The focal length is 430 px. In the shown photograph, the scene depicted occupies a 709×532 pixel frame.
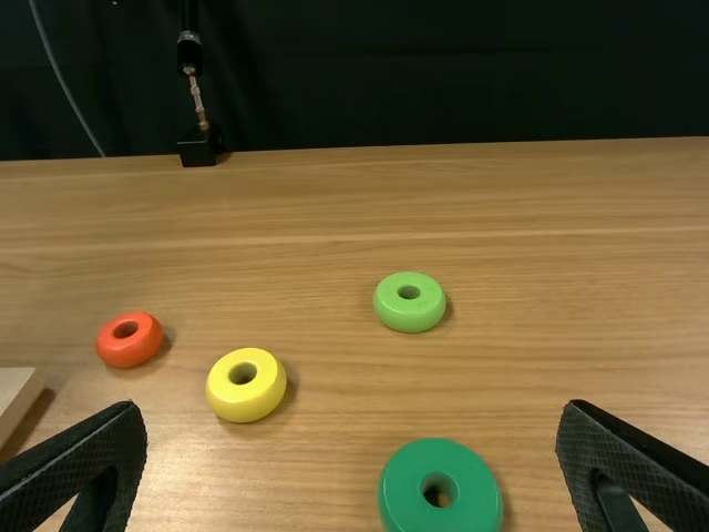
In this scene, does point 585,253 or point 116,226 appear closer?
point 585,253

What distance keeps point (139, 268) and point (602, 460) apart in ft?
1.309

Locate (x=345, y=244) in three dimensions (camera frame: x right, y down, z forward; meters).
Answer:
(-0.002, -0.022, 0.408)

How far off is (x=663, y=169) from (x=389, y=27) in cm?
38.5

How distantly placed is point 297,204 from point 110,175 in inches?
11.21

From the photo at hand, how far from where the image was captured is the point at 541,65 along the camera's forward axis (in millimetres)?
588

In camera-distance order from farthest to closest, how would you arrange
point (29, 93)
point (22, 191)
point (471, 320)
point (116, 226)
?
point (29, 93) → point (22, 191) → point (116, 226) → point (471, 320)

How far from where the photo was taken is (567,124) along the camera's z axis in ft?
2.059

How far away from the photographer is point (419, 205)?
45.8 centimetres

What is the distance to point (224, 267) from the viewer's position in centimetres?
38.9

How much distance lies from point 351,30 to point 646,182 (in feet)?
1.361

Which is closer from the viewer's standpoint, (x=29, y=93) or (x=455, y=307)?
(x=455, y=307)

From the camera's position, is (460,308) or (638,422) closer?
(638,422)

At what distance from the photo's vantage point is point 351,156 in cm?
57.5

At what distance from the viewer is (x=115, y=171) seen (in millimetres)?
581

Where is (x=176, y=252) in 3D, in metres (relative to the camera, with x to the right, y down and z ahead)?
(-0.165, -0.015, 0.414)

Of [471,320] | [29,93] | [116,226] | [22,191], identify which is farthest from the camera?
[29,93]

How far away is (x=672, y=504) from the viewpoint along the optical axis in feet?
0.201

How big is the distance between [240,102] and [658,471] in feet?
2.241

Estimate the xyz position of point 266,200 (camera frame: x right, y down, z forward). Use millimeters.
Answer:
(-92, -77, 490)

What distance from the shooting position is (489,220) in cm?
42.7

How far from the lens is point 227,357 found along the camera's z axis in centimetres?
27.5

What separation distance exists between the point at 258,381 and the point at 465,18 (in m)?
0.547
